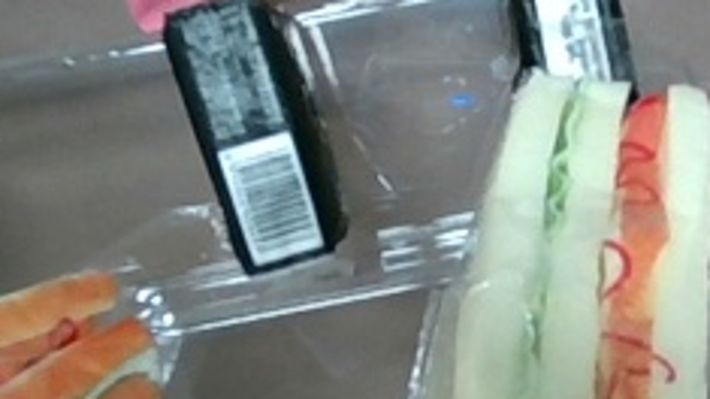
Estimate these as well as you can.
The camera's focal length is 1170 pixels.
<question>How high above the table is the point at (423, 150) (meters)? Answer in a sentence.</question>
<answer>Relative to the table, the height of the point at (423, 150) is 0.000 m.</answer>
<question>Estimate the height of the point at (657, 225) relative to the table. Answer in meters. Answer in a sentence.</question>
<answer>Measured up from the table, the point at (657, 225) is at 0.191 m.</answer>
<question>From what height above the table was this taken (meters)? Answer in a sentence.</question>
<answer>The camera is 0.454 m above the table.</answer>
